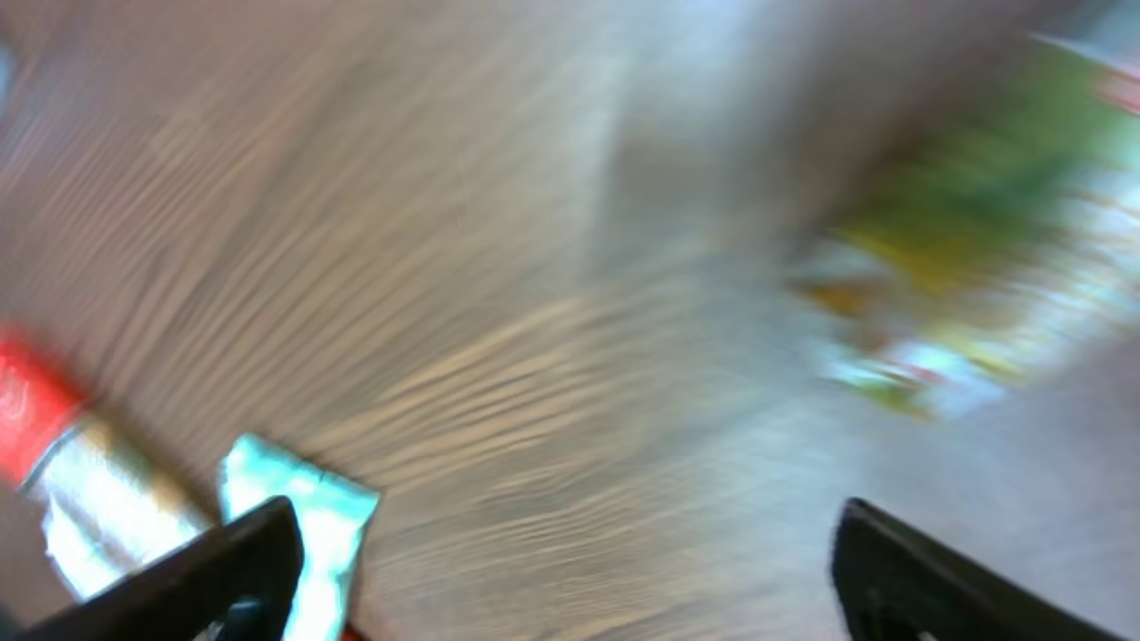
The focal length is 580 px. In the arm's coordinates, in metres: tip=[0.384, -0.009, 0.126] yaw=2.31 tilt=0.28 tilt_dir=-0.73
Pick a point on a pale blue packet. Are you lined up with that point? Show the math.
Pale blue packet: pixel (268, 472)
Where the gripper would land: (668, 257)
Gap right in the picture ≈ -0.206 m
Gap up in the picture ≈ -0.143 m
Picture right, in the arm's axes = (cos(yaw), sin(yaw)) = (cos(2.31), sin(2.31)) = (-0.674, 0.739)
Picture up, in the arm's axes = (-sin(yaw), cos(yaw)) = (-0.739, -0.674)
Move = gap right * picture right + gap up * picture up = -0.206 * (-0.674, 0.739) + (-0.143) * (-0.739, -0.674) = (0.245, -0.056) m
Goal = tip + move = (0.384, -0.009) + (0.245, -0.056) = (0.629, -0.065) m
Length of the move = sqrt(0.245^2 + (-0.056)^2) = 0.251 m
Lined up (within 0.02 m)? 0.251 >= 0.02, so no
